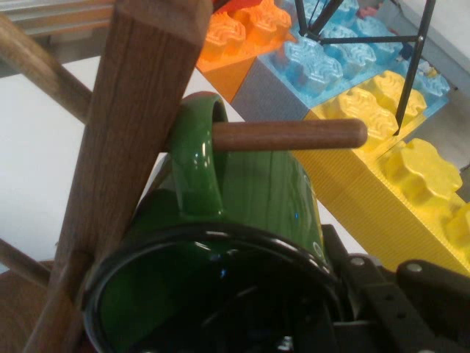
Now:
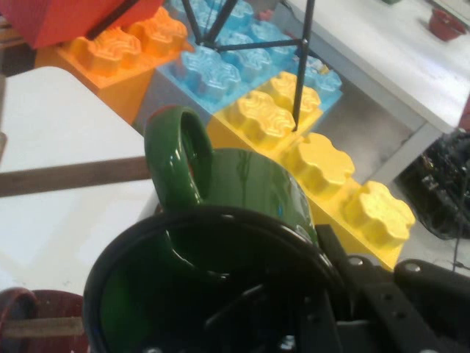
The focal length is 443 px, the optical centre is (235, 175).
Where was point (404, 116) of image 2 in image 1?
out of view
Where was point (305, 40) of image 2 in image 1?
[420, 38]
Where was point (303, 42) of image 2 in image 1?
[419, 39]
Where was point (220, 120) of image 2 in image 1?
[318, 116]
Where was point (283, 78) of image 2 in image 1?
[387, 77]
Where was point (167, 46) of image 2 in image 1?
[271, 35]
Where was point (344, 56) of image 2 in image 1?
[455, 60]
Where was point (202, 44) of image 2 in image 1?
[306, 35]
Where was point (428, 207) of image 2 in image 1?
out of view
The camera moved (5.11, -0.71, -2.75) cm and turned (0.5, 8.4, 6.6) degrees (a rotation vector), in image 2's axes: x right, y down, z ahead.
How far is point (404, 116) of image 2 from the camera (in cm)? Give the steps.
In image 1: out of view, so can't triangulate
Depth ≈ 132.6 cm
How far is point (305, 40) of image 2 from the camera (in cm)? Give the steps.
In image 1: (420, 38)
Lens distortion: small
With the camera's turn undone = (420, 38) rotated by (-0.5, -8.4, -6.6) degrees = (332, 33)
Shift in x = 332 - 305 = 27 px
Pixels from centre = 332 - 235 = 97 px
Depth = (focal length · move right - pixels from centre · move ahead) / shift = (443 · 5.11 - 97 · (-2.75)) / 27 = (2263.73 - (-266.75)) / 27 = 2530.48 / 27 = 93.7 cm
